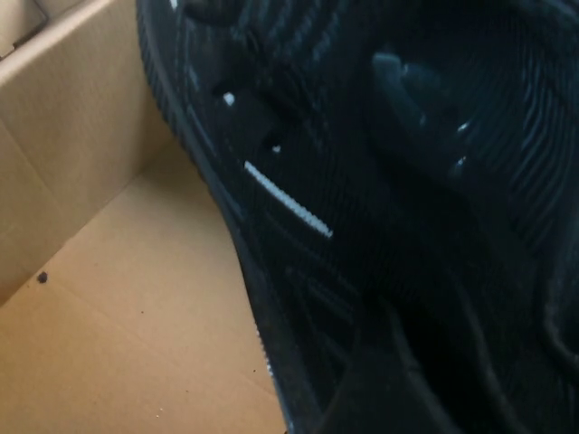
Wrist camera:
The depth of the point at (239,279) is 34.9 centimetres.
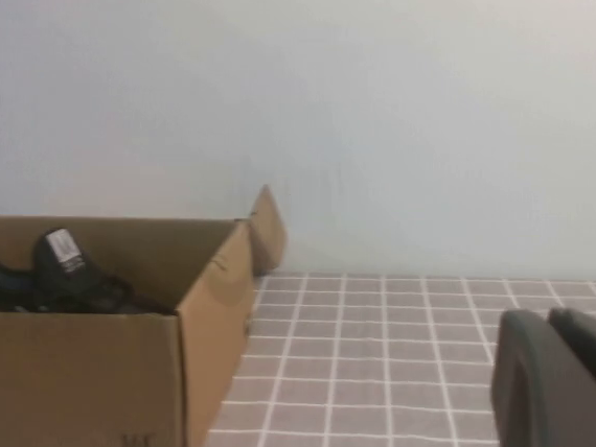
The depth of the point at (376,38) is 69.8 centimetres.
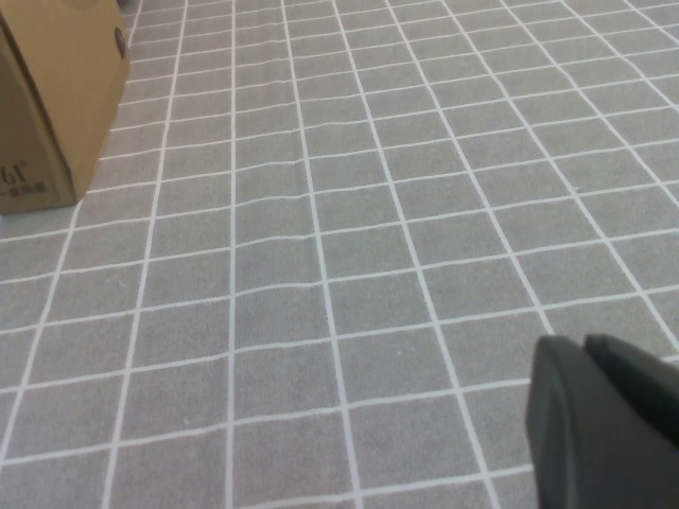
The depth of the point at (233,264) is 34.7 centimetres.
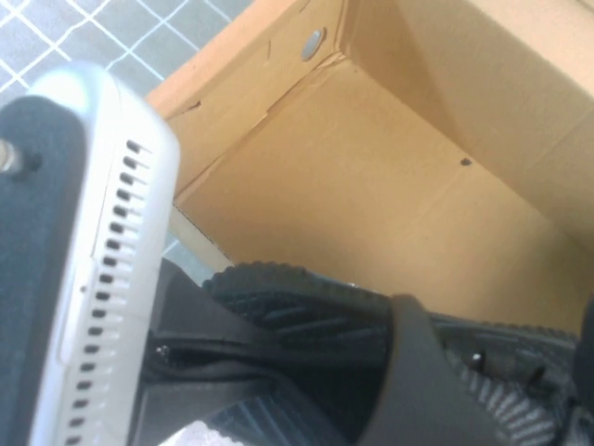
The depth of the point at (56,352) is 12.6 centimetres.
